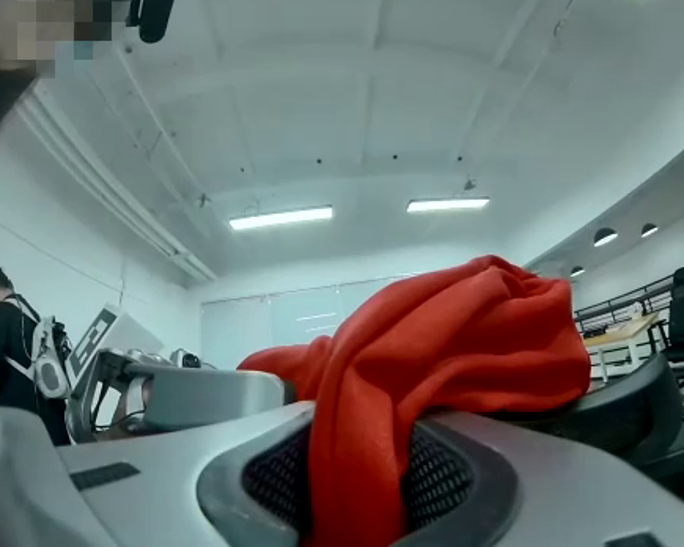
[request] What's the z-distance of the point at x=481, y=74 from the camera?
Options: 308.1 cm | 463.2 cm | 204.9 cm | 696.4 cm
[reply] 204.9 cm
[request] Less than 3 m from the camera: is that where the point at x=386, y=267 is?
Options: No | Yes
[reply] No
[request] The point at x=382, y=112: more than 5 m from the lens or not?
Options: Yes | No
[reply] No
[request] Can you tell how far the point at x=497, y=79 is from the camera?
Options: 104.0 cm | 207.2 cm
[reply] 207.2 cm
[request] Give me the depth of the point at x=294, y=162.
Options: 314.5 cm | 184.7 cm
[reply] 314.5 cm
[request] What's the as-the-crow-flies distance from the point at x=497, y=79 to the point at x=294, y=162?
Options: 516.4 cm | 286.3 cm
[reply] 286.3 cm
